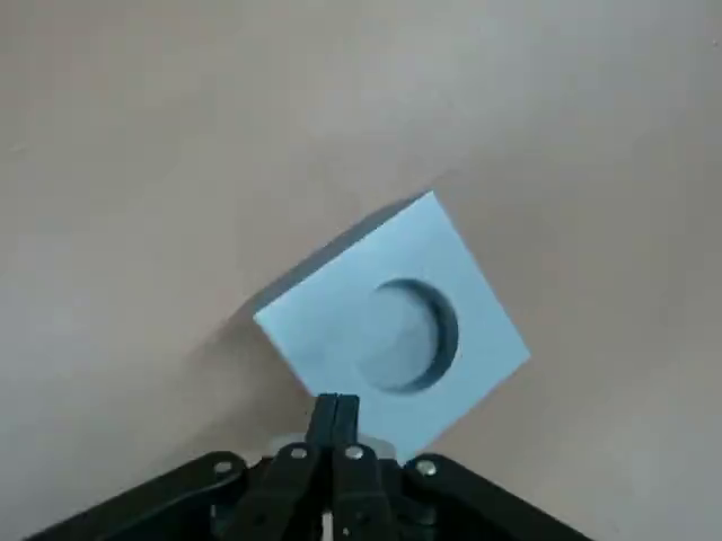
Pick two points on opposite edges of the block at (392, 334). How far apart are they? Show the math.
Physical span ≈ 8.8 cm
Endpoints: (311, 392), (479, 272)
Apparent span = √((479 - 311)² + (392 - 272)²) = 206 px
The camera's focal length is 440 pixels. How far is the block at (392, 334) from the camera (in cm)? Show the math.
Distance = focal length · physical span / apparent span = 440 · 8.8 / 206 = 18.8 cm
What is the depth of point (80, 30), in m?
0.219
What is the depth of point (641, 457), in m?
0.319
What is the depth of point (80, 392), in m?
0.227
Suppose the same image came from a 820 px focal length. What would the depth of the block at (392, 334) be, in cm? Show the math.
Distance = focal length · physical span / apparent span = 820 · 8.8 / 206 = 35.0 cm
